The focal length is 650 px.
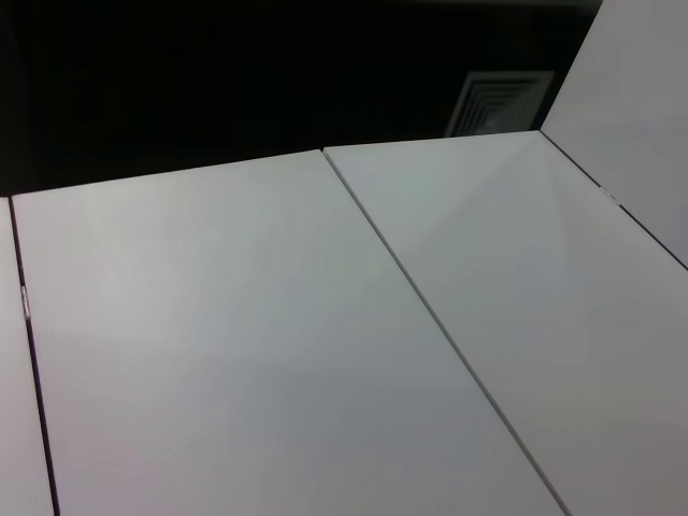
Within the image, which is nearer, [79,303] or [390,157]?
[79,303]

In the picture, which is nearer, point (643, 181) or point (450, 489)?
point (450, 489)

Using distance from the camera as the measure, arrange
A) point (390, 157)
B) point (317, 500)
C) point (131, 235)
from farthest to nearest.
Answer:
point (390, 157) → point (131, 235) → point (317, 500)

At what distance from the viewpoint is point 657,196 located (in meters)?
0.793

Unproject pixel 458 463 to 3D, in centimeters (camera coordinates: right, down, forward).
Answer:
(10.1, 16.8, 54.5)

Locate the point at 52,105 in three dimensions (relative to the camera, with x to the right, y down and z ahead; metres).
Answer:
(-0.630, -0.345, 1.466)

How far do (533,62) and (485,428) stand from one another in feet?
5.799

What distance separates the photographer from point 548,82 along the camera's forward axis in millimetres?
2185

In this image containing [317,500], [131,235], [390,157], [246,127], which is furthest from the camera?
[246,127]

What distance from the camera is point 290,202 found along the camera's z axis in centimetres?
73.5

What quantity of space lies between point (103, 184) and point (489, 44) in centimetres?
152.8

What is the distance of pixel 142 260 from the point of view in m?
0.643

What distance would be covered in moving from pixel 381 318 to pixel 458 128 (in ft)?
5.353

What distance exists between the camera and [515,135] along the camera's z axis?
0.908m

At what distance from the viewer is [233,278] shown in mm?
645

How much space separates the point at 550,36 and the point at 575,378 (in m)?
1.670

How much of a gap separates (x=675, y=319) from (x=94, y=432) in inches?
23.29

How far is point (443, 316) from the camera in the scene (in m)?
0.656

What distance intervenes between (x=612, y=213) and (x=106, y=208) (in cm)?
59.7

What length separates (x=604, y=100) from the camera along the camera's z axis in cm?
83.5

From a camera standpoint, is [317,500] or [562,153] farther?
[562,153]

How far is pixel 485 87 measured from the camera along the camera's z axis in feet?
6.794

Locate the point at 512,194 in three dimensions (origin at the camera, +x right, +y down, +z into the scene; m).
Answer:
(0.218, -0.084, 0.816)
